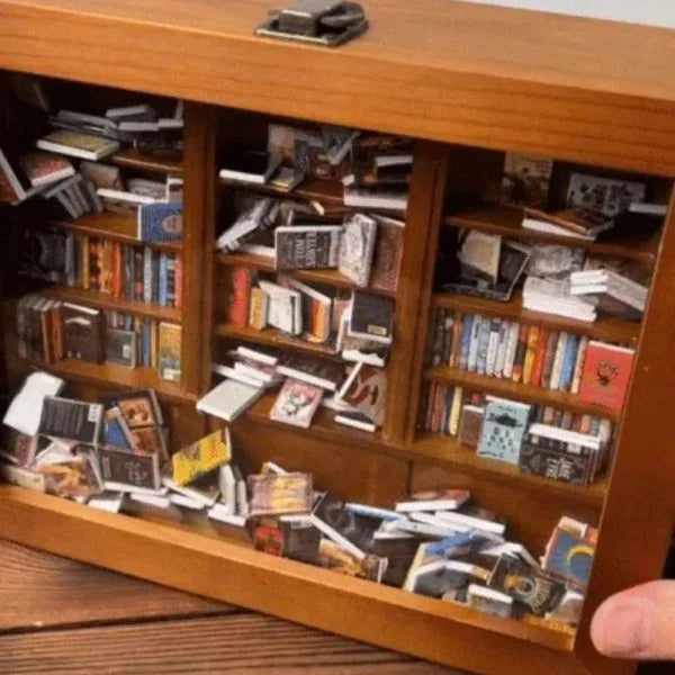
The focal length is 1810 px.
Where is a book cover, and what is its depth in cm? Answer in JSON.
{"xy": [357, 248], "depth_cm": 47.4}
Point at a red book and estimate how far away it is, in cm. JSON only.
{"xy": [606, 375], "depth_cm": 46.1}
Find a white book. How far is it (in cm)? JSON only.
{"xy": [228, 399], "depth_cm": 49.7}
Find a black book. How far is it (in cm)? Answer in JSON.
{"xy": [71, 420], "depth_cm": 50.4}
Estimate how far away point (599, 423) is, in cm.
46.5
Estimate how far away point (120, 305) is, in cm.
50.2
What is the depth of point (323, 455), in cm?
49.7
